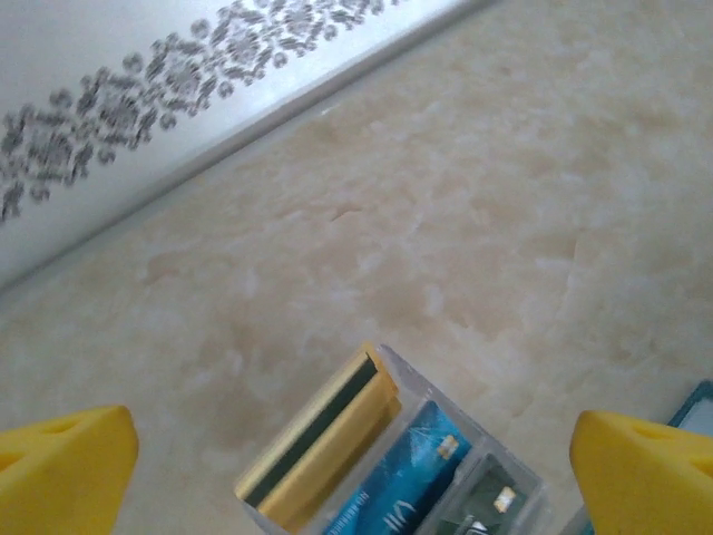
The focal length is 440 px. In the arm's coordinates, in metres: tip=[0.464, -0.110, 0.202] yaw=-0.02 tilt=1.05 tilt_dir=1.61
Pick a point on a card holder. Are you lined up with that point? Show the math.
Card holder: at (699, 405)
Spot straight below the gripper: (383, 502)
Offset right in the image ≈ 0.181 m
Offset up in the image ≈ 0.052 m
Image right, in the arm's axes = (cos(yaw), sin(yaw)) = (cos(-0.02), sin(-0.02)) = (1.000, -0.020)
Image up, in the arm's axes = (-sin(yaw), cos(yaw)) = (0.020, 1.000)
Move = offset right * image right + offset up * image up = 0.181 * (1.000, -0.020) + 0.052 * (0.020, 1.000) = (0.182, 0.048) m
Goal = tip + move = (0.464, -0.110) + (0.182, 0.048) = (0.646, -0.062) m
Length of the move = sqrt(0.182^2 + 0.048^2) = 0.188 m
Lined up (within 0.02 m)? 0.188 >= 0.02, so no
